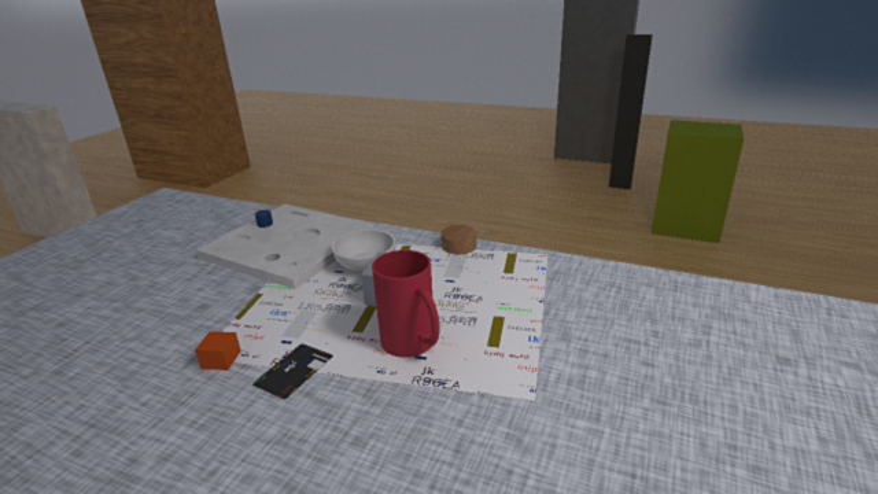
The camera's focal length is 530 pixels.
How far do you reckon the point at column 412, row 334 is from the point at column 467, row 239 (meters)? 0.270 m
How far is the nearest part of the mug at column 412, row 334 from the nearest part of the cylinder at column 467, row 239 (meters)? 0.197 m
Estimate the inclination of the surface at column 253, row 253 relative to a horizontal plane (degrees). 0 degrees
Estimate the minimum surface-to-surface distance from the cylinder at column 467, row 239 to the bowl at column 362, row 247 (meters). 0.082 m
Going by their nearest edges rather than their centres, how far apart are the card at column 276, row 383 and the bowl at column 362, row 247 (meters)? 0.160 m
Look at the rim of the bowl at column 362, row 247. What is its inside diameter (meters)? 0.093 m
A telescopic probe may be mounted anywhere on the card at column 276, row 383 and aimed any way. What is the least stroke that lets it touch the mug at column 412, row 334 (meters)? 0.061 m
